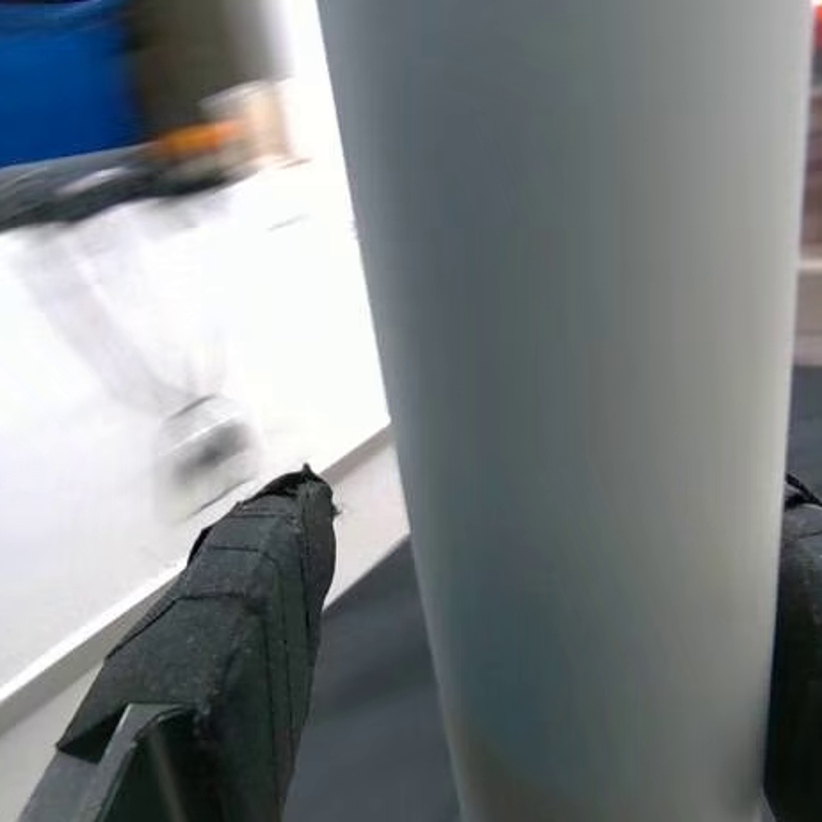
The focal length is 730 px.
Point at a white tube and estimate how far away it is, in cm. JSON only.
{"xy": [575, 169], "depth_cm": 4.7}
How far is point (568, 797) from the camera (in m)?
0.07
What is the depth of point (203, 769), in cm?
6.0
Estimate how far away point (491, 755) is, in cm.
7.3
